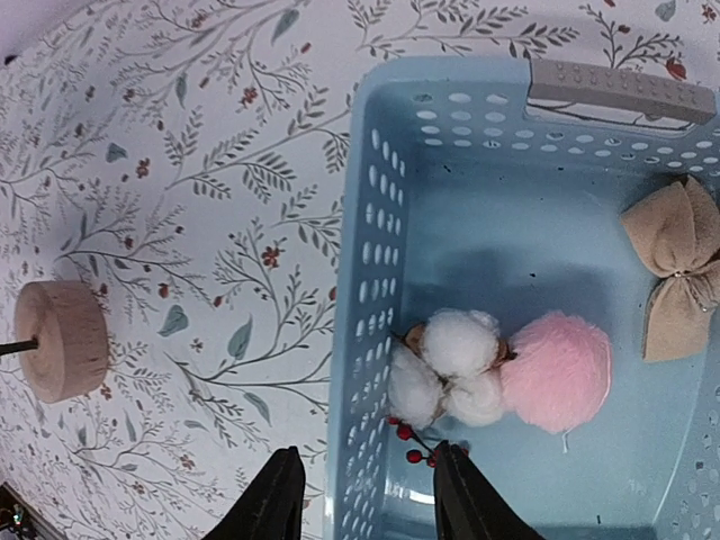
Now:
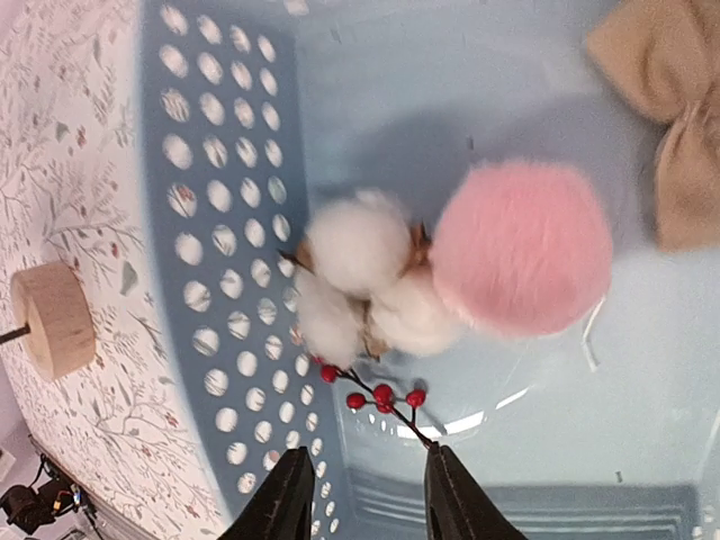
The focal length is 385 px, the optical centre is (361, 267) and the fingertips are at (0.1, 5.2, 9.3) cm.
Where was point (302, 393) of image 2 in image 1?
[377, 447]
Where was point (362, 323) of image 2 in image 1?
[442, 396]
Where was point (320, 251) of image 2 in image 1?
[433, 343]
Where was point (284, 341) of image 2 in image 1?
[378, 404]
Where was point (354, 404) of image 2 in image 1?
[413, 459]
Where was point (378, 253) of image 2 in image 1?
[478, 357]
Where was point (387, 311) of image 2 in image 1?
[466, 393]
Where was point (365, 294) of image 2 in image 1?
[449, 377]
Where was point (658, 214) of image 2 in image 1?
[646, 337]
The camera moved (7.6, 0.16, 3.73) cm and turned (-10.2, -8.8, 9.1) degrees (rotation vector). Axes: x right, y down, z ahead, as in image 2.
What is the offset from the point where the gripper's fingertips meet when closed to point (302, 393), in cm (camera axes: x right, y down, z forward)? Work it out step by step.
In image 1: (377, 447)
Lens distortion: significant, but it mostly cancels in the depth
Corrected for the turn = (377, 447) rotated by (10.2, 8.8, -9.1) degrees = (456, 363)
Parallax in x = 456 - 302 = 154 px
Pixels from centre = 456 - 361 = 95 px
Depth = (focal length * move right - pixels from centre * move ahead) / parallax = (385 * 7.6 - 95 * 3.73) / 154 = (2926 - 354.35) / 154 = 2571.65 / 154 = 16.7 cm
Right of the camera ~ -2.7 cm
Down from the camera ~ 5.7 cm
From the fingertips = (right, down, depth) - fingertips = (-2.7, 5.7, 16.7) - (0.1, 5.2, 9.3) = (-2.8, 0.5, 7.4) cm
Between the fingers? no
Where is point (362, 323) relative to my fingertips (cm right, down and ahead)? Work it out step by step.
In image 1: (442, 396)
Lens distortion: small
Corrected for the turn = (442, 396) rotated by (10.2, 8.8, -9.1) degrees = (516, 309)
Parallax in x = 516 - 362 = 154 px
Pixels from centre = 516 - 361 = 155 px
Depth = (focal length * move right - pixels from centre * move ahead) / parallax = (385 * 7.6 - 155 * 3.73) / 154 = (2926 - 578.15) / 154 = 2347.85 / 154 = 15.2 cm
Right of the camera = (x - centre x) * depth / focal length = (362 - 361) * 15.2 / 385 = 0.0 cm
Down from the camera = (y - centre y) * depth / focal length = (323 - 267) * 15.2 / 385 = 2.2 cm
From the fingertips = (right, down, depth) - fingertips = (0.0, 2.2, 15.2) - (0.1, 5.2, 9.3) = (-0.1, -3.0, 5.9) cm
Between the fingers? no
